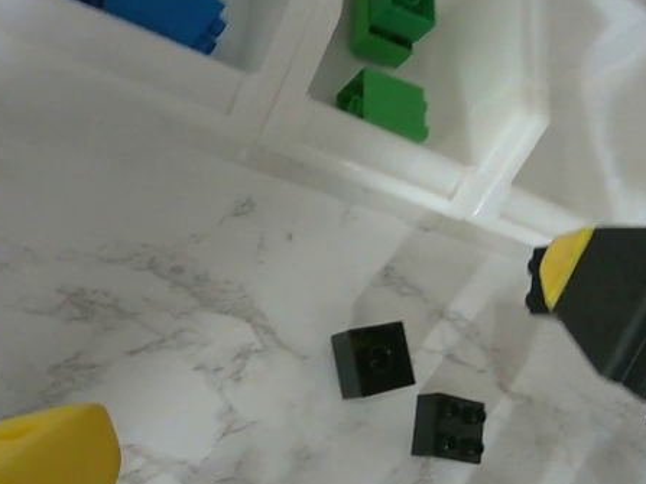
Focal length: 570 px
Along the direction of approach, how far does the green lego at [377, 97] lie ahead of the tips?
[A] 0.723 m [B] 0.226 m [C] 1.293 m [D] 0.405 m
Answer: B
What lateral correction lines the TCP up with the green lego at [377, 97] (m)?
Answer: 0.013 m to the left
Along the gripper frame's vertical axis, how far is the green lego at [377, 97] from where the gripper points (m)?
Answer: 0.002 m up
